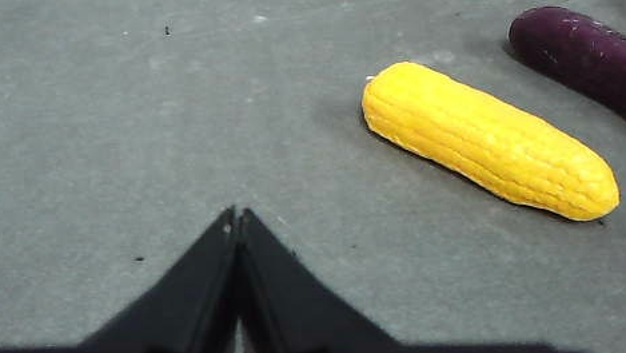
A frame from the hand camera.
How far is the purple vegetable from the end effector fingertips?
1) 93 millimeters
2) 49 millimeters
3) 175 millimeters
4) 332 millimeters
4)
Tell me which way, left or right, the TCP should go for the yellow corn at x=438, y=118.
1) right
2) left
1)
Please report the distance between the lens and the yellow corn.
1) 169 millimeters
2) 314 millimeters
2)
